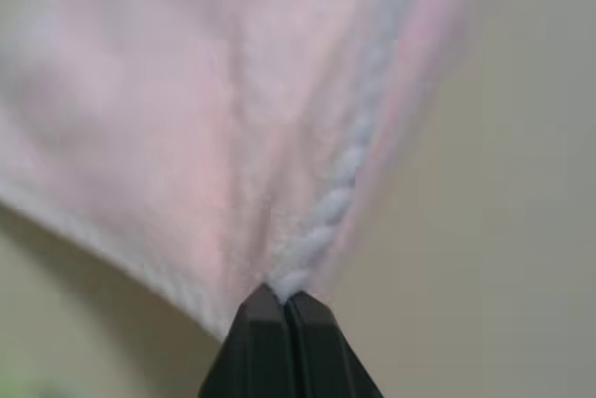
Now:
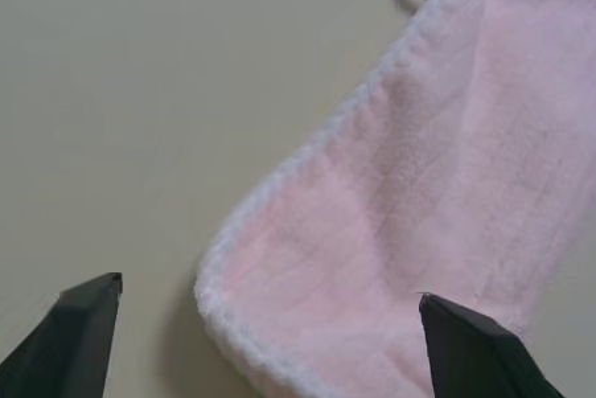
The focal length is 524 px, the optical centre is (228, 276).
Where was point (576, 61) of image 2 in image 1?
out of view
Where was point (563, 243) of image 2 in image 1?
[441, 48]
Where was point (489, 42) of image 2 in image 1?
out of view
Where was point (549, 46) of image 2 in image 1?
out of view
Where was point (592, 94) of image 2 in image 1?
out of view
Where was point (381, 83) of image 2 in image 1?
out of view
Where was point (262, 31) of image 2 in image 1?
out of view
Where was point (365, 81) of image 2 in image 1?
out of view
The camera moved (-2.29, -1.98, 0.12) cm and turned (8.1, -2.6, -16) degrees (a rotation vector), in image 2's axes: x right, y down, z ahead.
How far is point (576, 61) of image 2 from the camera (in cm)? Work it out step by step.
Match in image 1: out of view, so can't triangulate
Depth by eye ≈ 23.0 cm
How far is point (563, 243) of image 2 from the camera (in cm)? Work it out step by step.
Match in image 1: (441, 48)
Lens distortion: small
With the camera's turn undone = (441, 48) rotated by (-8.1, 2.6, 16) degrees = (503, 195)
Shift in x = 503 - 563 = -60 px
Pixels from centre = 503 - 228 = 275 px
Depth = (focal length * move right - pixels from centre * move ahead) / shift = (524 * (-2.29) - 275 * 0.12) / (-60) = (-1199.96 - 33) / (-60) = -1232.96 / (-60) = 20.5 cm
